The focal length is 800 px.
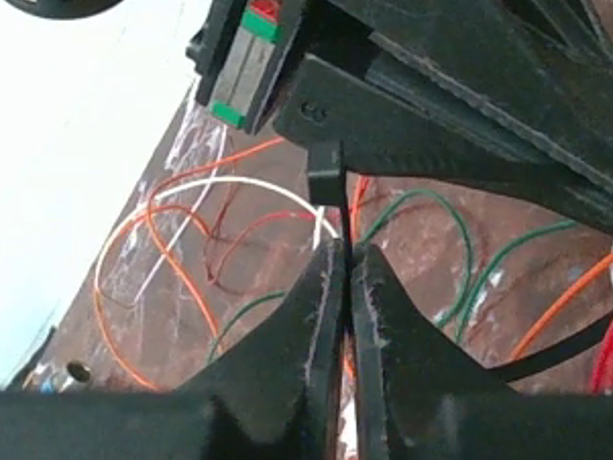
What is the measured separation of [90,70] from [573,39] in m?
0.49

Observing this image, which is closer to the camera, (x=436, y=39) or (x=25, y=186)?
(x=436, y=39)

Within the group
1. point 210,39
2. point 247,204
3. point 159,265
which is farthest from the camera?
point 159,265

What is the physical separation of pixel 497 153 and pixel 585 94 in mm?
19

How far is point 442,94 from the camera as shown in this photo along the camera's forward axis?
0.478 feet

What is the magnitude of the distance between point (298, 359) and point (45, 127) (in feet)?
1.78

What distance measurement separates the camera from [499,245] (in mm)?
243

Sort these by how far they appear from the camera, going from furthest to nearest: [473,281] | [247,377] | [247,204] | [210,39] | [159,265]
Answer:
[159,265], [247,204], [473,281], [210,39], [247,377]

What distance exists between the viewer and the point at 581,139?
13.6 centimetres

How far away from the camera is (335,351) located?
0.320ft

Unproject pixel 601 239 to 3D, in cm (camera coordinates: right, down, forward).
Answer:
(7.9, 0.2, 21.0)

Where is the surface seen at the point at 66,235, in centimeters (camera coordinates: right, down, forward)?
(-18.4, 0.3, 62.4)

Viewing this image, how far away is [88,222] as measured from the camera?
62.7cm

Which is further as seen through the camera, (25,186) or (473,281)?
(25,186)

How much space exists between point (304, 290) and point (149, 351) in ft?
1.12

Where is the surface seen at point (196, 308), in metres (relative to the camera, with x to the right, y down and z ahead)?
(-0.055, 0.039, 0.414)

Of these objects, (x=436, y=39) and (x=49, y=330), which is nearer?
(x=436, y=39)

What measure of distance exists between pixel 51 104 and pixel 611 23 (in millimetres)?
449

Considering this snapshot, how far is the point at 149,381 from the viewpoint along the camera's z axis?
427 millimetres

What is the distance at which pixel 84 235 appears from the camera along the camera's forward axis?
0.63 metres

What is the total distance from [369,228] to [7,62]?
37.1cm

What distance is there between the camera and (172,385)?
40.3 cm

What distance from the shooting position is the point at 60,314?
640 millimetres
